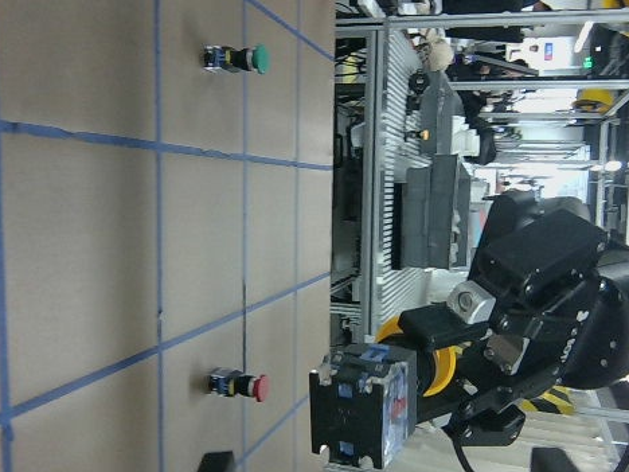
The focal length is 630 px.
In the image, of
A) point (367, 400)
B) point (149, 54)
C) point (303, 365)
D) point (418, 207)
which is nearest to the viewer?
point (367, 400)

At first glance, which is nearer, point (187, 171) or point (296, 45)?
point (187, 171)

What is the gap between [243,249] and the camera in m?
0.959

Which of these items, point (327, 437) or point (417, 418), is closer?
point (327, 437)

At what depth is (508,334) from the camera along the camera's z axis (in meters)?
0.311

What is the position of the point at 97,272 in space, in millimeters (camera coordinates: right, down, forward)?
(-215, 36, 633)

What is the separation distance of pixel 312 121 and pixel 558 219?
36.60 inches

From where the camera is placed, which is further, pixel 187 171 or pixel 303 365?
pixel 303 365

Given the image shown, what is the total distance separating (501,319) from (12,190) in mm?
412

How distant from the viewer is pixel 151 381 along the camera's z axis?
72.6cm

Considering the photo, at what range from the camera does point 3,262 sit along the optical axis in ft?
1.702

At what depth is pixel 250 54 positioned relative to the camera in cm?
84.3

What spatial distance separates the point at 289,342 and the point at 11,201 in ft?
2.281

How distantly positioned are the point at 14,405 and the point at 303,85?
79.2cm

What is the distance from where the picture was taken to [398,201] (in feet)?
6.627

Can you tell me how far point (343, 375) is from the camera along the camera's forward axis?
0.902ft

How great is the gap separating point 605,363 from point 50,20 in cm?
52.1

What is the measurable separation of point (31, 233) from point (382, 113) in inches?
53.44

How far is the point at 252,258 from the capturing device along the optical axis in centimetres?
98.7

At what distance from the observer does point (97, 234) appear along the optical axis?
63.2 cm

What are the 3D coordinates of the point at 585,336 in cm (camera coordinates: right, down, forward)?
(15.0, 5.6, 34.1)

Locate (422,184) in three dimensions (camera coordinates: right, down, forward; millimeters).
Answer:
(356, -168, 2059)

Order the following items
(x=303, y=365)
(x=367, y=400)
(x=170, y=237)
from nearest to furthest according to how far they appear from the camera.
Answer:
(x=367, y=400), (x=170, y=237), (x=303, y=365)
